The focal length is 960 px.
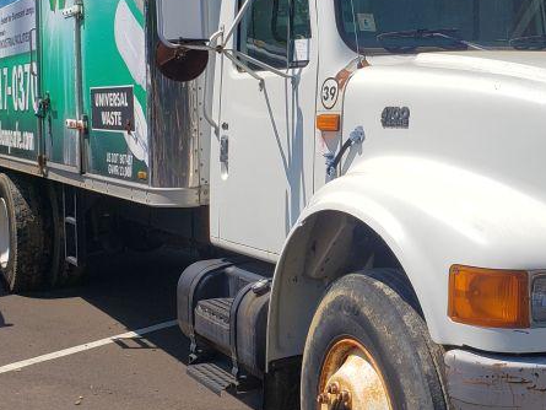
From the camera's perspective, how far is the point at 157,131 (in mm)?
5320

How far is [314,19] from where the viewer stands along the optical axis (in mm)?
4078

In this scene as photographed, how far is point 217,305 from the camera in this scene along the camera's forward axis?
15.4ft

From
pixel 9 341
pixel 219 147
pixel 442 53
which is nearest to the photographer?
pixel 442 53

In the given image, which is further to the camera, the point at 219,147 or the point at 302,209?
the point at 219,147

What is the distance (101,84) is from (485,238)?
389cm

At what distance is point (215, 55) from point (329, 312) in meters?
2.01

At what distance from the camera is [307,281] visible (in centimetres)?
410

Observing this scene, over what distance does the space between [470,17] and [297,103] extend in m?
0.85

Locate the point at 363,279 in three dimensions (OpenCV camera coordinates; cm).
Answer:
(32, 26, 339)

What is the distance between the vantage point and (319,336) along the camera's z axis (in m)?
3.64

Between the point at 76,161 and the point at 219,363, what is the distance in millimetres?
2416

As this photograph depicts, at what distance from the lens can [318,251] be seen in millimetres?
3955

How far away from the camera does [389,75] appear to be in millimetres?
3649

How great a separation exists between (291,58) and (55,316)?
4.22 metres

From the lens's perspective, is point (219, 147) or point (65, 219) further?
point (65, 219)

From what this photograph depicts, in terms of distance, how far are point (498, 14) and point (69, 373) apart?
11.6 feet

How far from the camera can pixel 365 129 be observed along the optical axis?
12.3ft

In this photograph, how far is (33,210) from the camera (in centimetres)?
842

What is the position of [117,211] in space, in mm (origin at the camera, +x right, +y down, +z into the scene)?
(-1148, 42, 7450)

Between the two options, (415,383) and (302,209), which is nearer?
(415,383)

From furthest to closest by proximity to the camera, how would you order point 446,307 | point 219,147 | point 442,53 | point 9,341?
point 9,341 > point 219,147 > point 442,53 > point 446,307

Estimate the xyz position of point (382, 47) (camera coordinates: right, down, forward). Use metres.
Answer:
(0.45, -0.66, 3.97)
